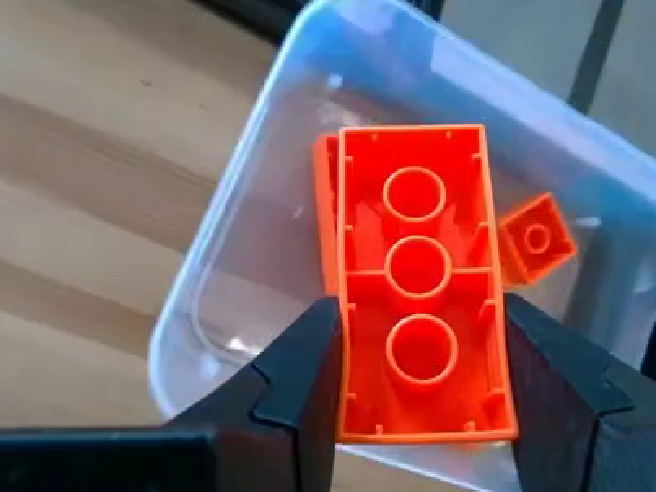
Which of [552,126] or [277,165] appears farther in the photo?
[277,165]

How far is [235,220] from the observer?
0.746 feet

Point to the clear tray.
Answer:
[241, 287]

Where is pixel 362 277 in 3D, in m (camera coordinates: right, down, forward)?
(0.007, 0.006, 0.100)

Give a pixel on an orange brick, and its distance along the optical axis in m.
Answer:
[414, 261], 0.104 m

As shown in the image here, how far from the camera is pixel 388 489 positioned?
245 millimetres

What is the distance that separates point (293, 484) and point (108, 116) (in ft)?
0.617

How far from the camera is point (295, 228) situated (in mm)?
234

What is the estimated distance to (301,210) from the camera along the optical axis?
0.767 feet

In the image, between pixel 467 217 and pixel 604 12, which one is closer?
pixel 467 217

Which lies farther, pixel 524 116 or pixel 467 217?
pixel 524 116

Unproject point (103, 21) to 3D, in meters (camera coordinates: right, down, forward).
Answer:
(-0.089, -0.090, 0.213)

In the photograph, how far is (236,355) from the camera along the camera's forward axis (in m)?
0.228

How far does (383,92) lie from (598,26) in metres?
1.328

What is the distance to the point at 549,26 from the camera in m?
1.228

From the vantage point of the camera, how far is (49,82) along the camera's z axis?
0.683 ft

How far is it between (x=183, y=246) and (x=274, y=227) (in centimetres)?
3.9

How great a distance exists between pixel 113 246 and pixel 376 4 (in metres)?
0.137

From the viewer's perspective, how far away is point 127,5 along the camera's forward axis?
0.705 feet
